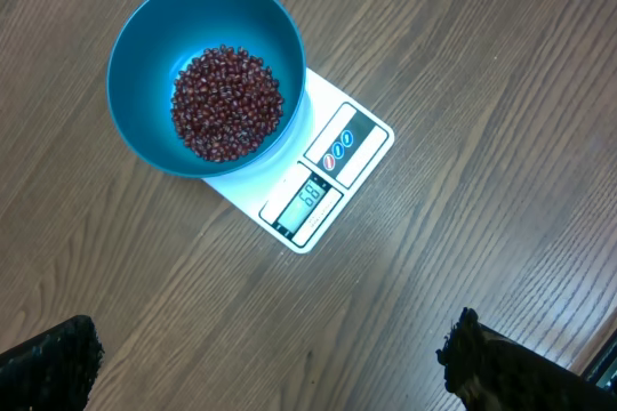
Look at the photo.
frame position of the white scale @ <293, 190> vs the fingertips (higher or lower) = higher
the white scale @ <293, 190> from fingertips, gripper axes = 1.3 cm right / 7.4 cm down / 26.3 cm forward
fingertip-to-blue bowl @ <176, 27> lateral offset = 9.5 cm left
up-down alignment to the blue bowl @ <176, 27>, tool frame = 7.0 cm up
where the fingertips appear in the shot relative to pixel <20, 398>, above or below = above
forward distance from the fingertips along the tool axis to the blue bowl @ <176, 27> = 30.5 cm
